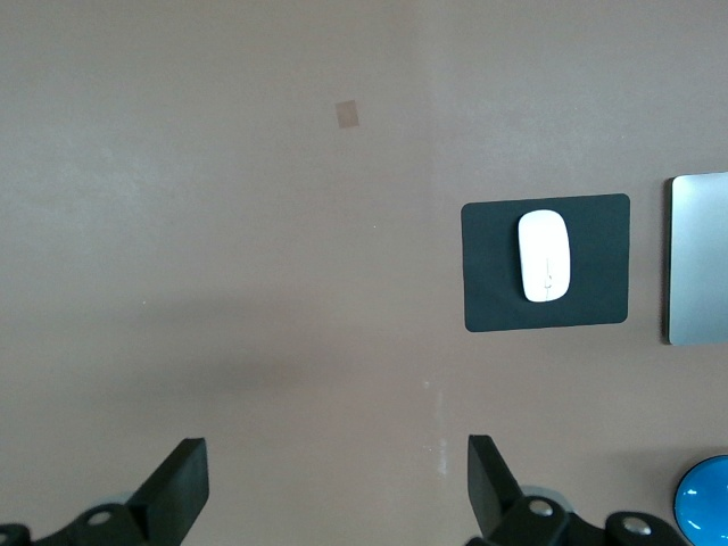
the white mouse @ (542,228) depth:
529 millimeters
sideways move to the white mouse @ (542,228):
right: 220 millimeters
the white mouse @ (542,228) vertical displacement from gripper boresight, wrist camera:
up: 90 millimeters
